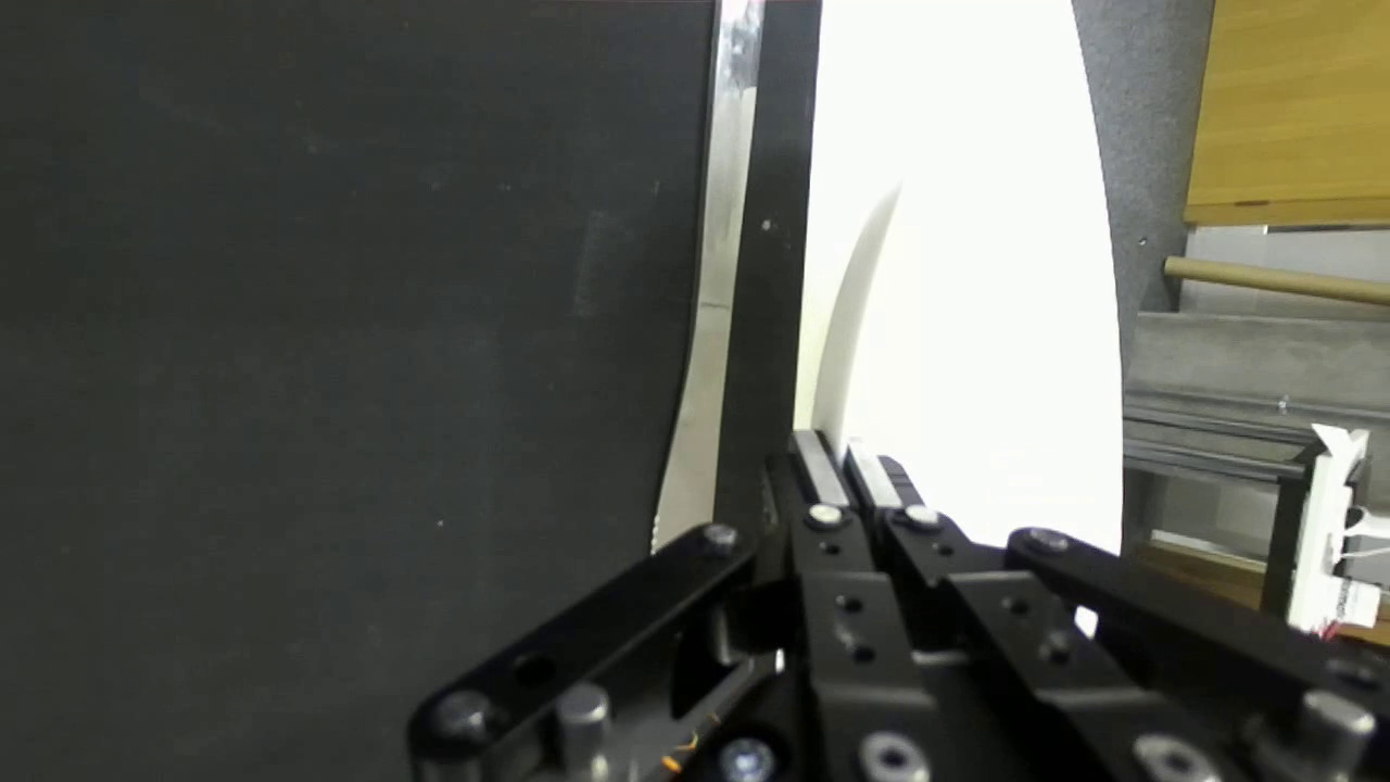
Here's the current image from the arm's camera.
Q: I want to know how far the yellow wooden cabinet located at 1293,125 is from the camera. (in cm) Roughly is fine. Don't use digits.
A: Two hundred eighty-four centimetres
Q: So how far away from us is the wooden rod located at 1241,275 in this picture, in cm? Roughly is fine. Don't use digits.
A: Two hundred eighty-seven centimetres
